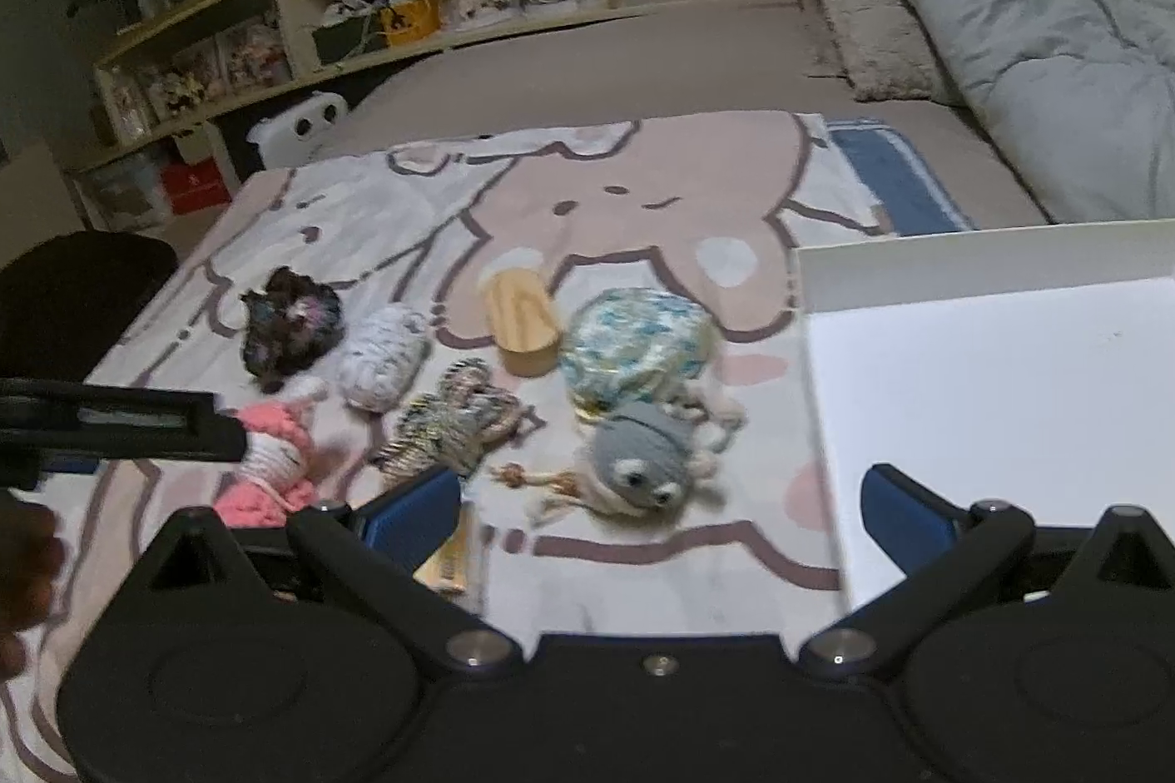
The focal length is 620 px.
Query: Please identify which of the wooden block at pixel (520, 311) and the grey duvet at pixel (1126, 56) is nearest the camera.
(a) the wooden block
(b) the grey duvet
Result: a
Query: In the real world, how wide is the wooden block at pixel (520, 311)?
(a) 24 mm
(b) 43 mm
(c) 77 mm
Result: b
